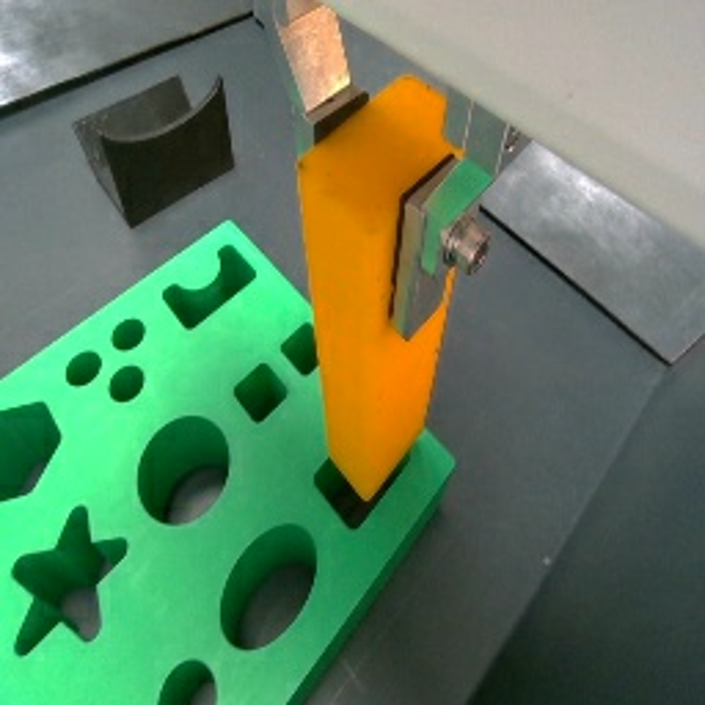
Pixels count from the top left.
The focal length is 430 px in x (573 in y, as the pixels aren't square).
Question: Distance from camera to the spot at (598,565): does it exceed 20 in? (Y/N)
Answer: N

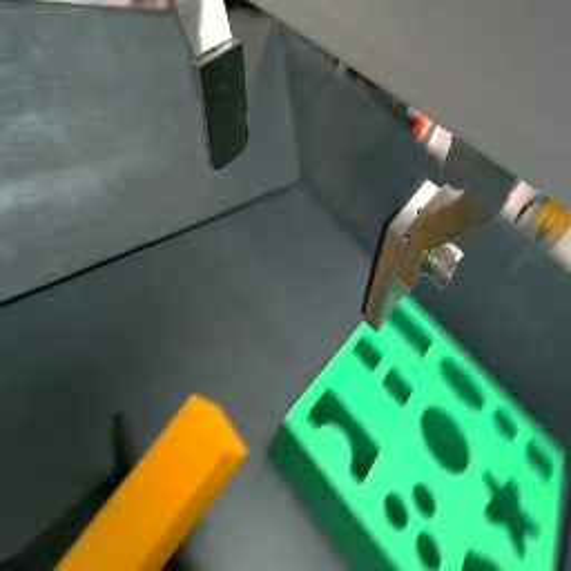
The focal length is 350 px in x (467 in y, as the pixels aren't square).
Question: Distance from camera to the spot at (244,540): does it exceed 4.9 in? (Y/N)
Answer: Y

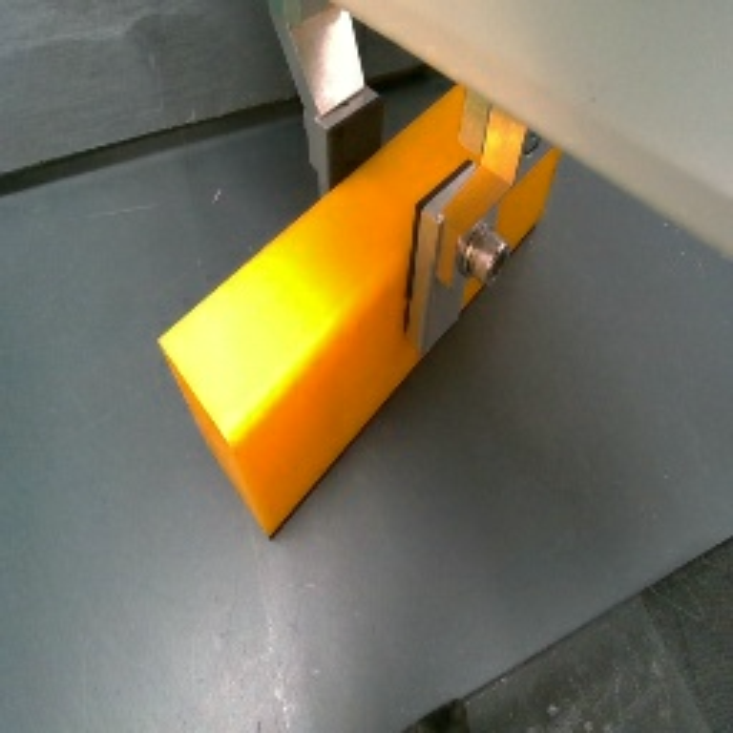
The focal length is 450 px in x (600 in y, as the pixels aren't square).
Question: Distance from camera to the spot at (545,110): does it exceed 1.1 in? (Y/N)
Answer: Y

